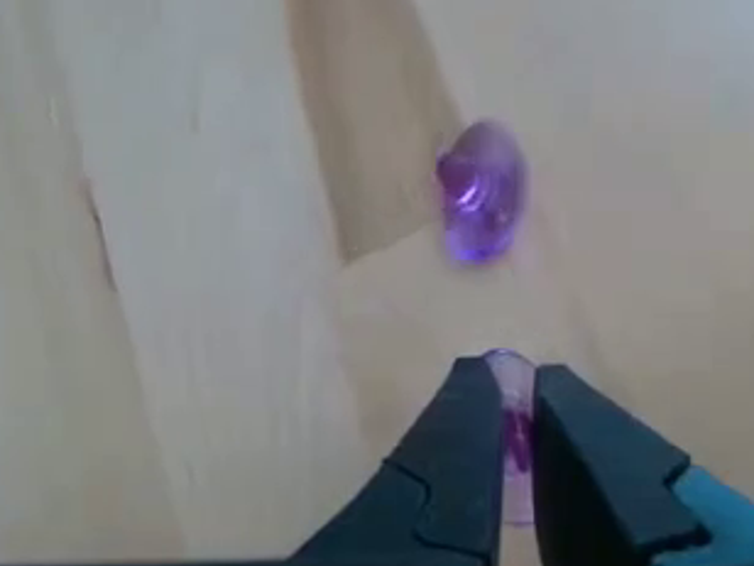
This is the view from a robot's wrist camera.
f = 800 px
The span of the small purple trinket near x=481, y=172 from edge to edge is 1.5 cm.
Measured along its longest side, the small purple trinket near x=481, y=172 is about 2.6 cm.
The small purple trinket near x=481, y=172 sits 14.1 cm from the camera.
